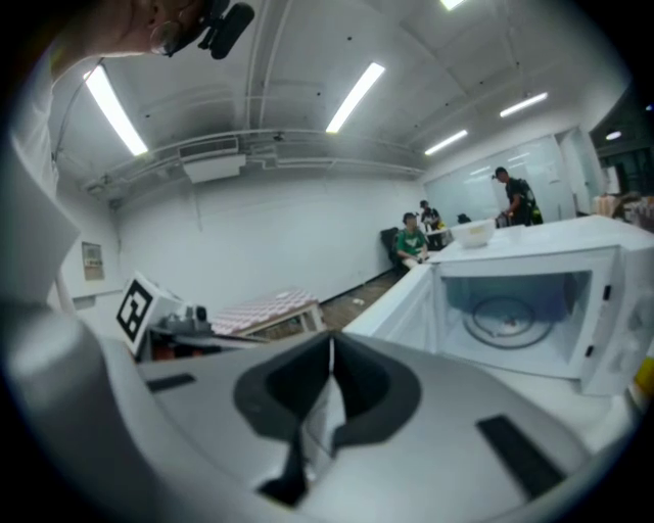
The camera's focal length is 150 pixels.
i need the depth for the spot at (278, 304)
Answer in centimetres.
About 123.2 centimetres.
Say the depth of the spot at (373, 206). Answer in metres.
About 3.856 metres from the camera.
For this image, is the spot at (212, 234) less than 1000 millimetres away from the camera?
nope
